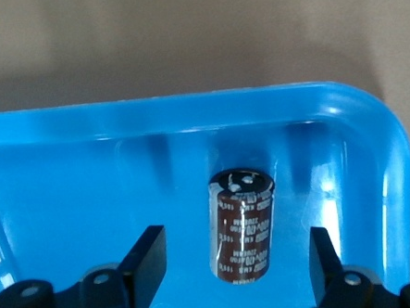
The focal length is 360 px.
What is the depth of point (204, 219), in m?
0.19
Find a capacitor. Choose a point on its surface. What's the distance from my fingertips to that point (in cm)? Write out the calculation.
Where the fingertips would meet: at (236, 255), depth ≈ 16.4 cm
Capacitor: at (243, 225), depth ≈ 15.6 cm
Ahead = object depth − fingertip depth = 15.6 − 16.4 = -0.8 cm
Right of the fingertips ≈ 0.3 cm
Down from the fingertips ≈ -1.6 cm
Total distance = √(ahead² + right² + down²) = √((-0.8)² + 0.3² + (-1.6)²) = 1.8 cm
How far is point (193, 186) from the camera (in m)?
0.18
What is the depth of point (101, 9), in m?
0.16
